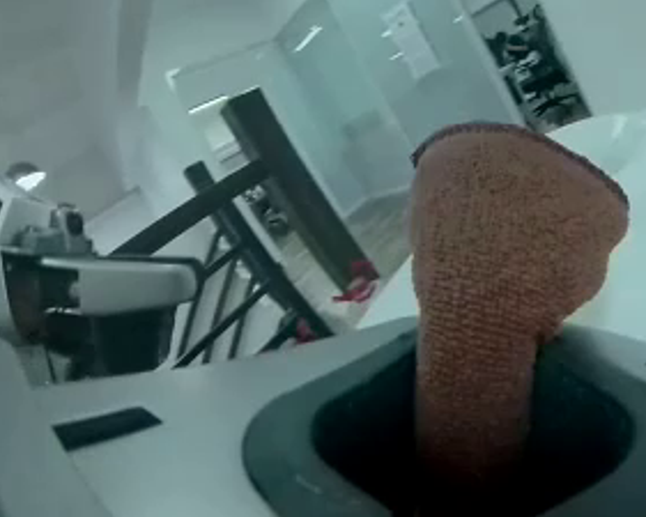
camera-to-spot at pixel <617, 292> distance (centimetres): 12.1
camera-to-spot at pixel <277, 396> distance (centimetres): 7.8
camera-to-spot at pixel <474, 258> distance (centimetres): 7.1
camera-to-spot at pixel <594, 31> distance (centimetres): 28.8
camera-to-spot at pixel <564, 244> distance (centimetres): 6.7
camera-to-spot at pixel <309, 116> distance (centimetres): 439.4
the spot at pixel <594, 31>–the spot at pixel <309, 116> distance (centimetres): 440.8
